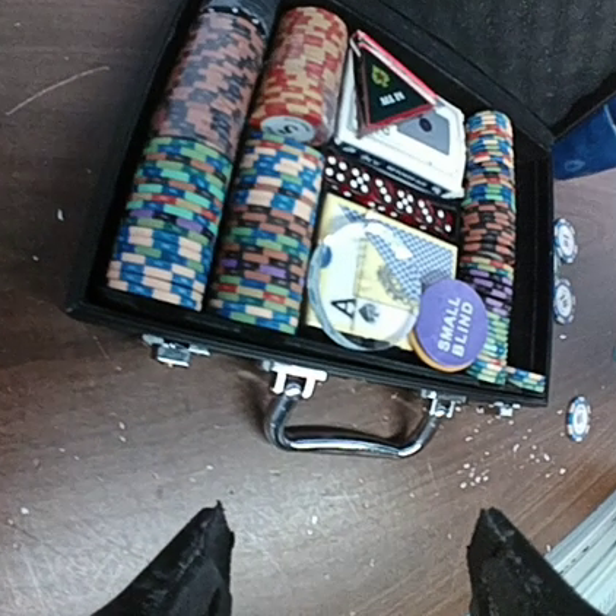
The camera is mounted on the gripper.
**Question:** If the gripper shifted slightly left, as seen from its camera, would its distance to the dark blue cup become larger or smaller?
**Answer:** larger

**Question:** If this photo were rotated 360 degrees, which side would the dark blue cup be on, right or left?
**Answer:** right

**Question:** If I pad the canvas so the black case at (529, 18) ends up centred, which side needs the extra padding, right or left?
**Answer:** right

